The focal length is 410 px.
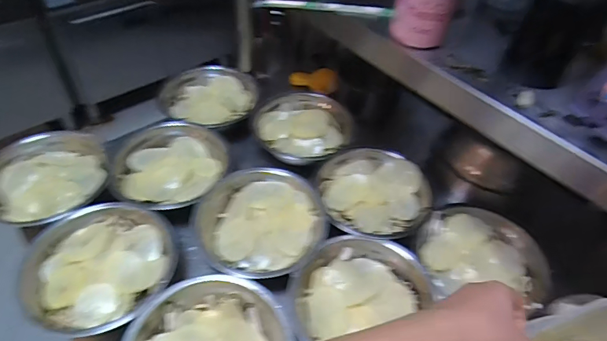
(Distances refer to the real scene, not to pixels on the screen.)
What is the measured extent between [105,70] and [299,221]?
4.873ft

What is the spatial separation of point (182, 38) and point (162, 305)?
1682 mm

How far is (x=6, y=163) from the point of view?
662mm

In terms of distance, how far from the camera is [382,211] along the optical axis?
2.129 feet

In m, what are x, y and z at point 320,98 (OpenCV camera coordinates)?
(0.034, -0.139, 0.783)

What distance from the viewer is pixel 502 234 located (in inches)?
24.83

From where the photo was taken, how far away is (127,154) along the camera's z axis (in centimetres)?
67.7

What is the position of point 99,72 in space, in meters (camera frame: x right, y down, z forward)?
(-0.865, -0.417, 1.727)

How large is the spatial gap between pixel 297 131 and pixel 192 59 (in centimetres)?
145.8

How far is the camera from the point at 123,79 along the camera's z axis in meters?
1.835

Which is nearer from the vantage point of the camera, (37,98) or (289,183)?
(289,183)

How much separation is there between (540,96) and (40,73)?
5.658ft

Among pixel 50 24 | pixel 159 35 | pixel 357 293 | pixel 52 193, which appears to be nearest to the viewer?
pixel 357 293

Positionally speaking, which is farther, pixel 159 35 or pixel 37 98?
pixel 159 35

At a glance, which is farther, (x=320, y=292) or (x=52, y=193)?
(x=52, y=193)

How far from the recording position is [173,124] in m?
0.677

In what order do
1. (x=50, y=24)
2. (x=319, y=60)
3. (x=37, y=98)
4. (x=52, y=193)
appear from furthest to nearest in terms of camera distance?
(x=37, y=98), (x=50, y=24), (x=319, y=60), (x=52, y=193)

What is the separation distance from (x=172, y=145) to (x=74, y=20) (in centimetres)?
114.7

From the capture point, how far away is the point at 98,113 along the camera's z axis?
1.851 metres

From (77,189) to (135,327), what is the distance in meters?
0.283

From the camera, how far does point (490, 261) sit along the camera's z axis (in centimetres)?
57.7

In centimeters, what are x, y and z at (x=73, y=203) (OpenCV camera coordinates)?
(-34.4, 4.9, 60.9)

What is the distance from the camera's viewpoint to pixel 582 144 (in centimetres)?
42.1
